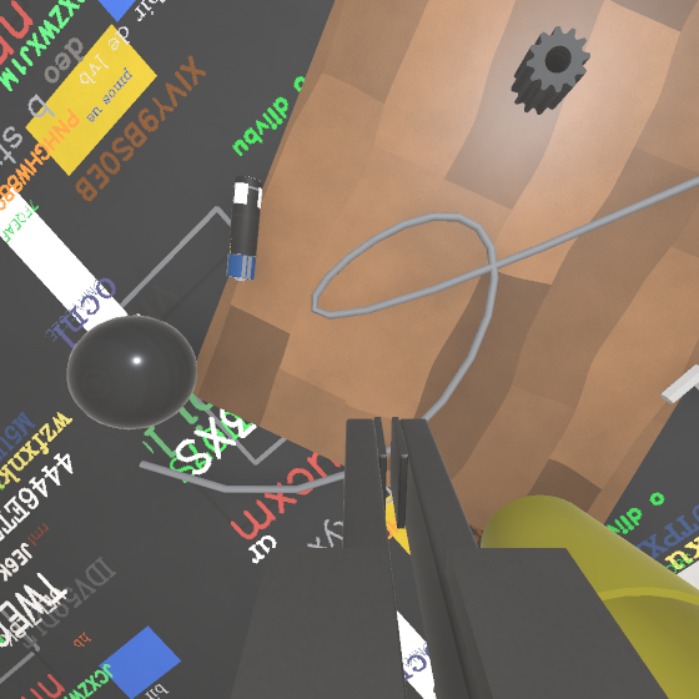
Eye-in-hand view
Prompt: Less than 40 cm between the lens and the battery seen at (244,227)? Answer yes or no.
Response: yes

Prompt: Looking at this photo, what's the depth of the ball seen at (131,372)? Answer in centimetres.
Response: 16.5 cm

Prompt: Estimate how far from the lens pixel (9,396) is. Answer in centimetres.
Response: 23.3 cm

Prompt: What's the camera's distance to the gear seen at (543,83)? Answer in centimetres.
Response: 16.6 cm

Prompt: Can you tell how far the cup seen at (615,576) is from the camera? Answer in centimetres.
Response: 13.1 cm

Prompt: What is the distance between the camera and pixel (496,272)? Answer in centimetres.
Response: 19.3 cm

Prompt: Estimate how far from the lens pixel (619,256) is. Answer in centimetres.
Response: 19.1 cm

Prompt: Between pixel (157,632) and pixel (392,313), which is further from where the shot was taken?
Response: pixel (157,632)

